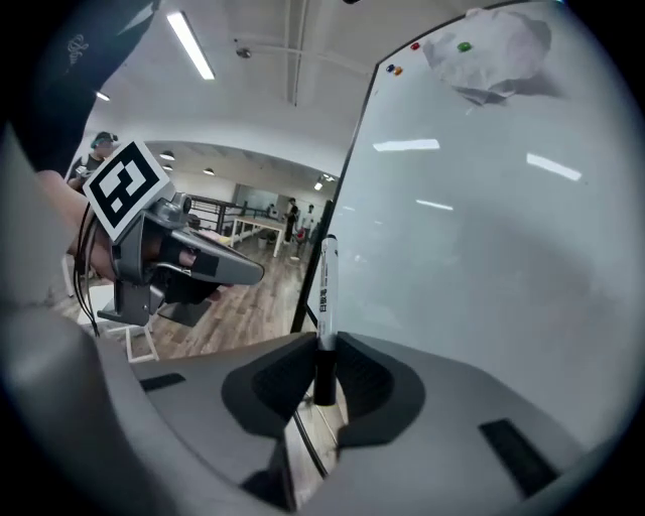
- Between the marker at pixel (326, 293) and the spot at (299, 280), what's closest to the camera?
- The marker at pixel (326, 293).
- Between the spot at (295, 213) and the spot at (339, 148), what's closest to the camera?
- The spot at (339, 148).
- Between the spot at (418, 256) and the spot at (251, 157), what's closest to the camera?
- The spot at (418, 256).
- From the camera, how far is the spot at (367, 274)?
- Approx. 0.9 ft.
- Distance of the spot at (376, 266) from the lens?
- Approx. 0.8 ft.
